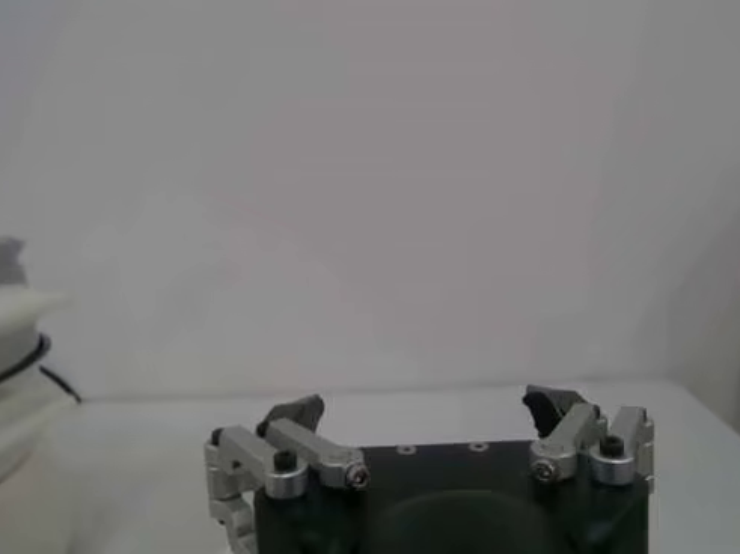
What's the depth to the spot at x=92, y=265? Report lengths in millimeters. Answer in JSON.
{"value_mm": 614}
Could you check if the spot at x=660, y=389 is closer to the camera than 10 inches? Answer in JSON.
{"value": false}
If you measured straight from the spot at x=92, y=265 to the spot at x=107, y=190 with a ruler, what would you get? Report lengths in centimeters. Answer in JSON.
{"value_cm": 9.5}
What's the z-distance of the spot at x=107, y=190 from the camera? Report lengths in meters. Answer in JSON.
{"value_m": 0.590}
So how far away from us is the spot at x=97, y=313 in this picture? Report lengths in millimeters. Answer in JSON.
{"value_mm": 627}
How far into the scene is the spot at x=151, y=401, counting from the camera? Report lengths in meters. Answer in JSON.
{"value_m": 0.641}
